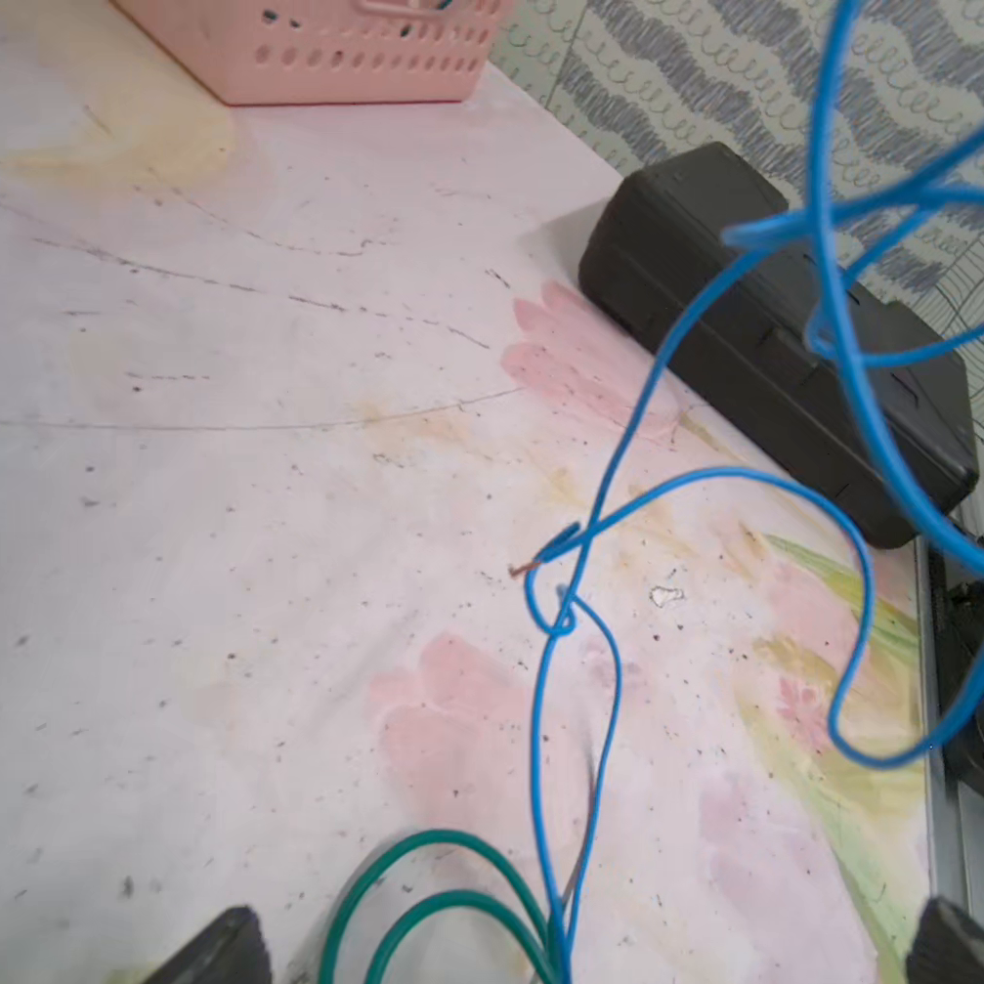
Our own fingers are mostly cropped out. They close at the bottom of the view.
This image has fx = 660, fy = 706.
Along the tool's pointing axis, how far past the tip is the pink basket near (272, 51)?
Estimated 28 centimetres.
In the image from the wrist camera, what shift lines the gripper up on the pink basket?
You'd go 14 centimetres to the left and 15 centimetres up.
